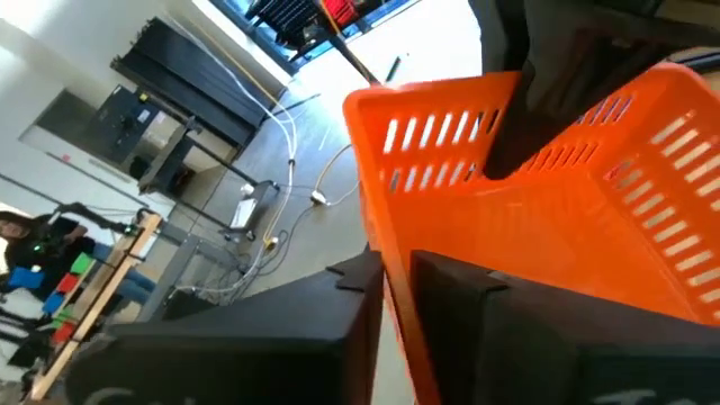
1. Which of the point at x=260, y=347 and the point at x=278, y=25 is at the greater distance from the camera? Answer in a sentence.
For the point at x=260, y=347 versus the point at x=278, y=25, the deeper object is the point at x=278, y=25.
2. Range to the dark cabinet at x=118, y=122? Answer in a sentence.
The dark cabinet at x=118, y=122 is at a depth of 2.59 metres.
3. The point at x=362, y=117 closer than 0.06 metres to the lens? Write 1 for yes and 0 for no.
0
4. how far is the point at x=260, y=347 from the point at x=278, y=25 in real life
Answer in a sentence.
From the point at x=278, y=25 to the point at x=260, y=347 it is 2.95 metres.
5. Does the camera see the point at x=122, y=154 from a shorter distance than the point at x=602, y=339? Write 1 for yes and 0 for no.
0
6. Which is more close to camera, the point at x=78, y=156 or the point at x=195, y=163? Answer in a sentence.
In the comparison between the point at x=78, y=156 and the point at x=195, y=163, the closer to the camera is the point at x=78, y=156.
